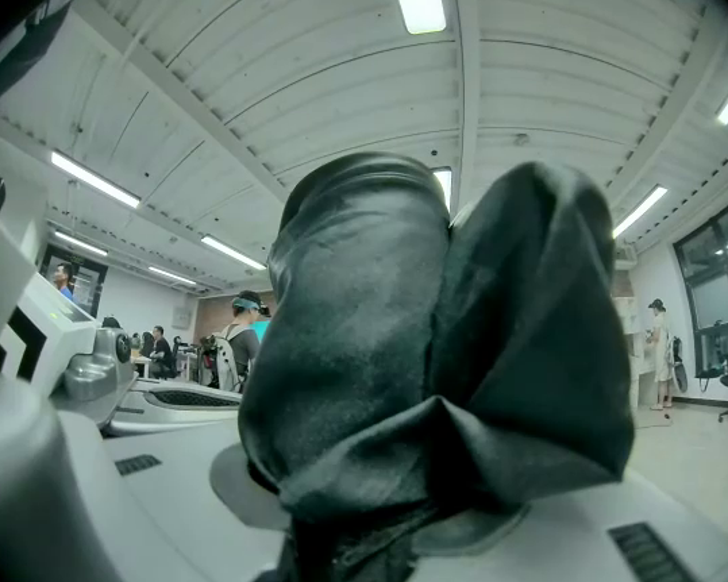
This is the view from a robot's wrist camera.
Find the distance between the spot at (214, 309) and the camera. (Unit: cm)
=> 556.3 centimeters
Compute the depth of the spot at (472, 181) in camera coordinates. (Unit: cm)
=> 191.5 centimeters
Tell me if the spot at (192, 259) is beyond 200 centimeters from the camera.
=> yes
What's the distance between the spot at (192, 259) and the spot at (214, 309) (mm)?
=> 2116 millimeters
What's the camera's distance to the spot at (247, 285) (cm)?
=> 534.4 centimeters
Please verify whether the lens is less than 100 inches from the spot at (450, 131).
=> yes
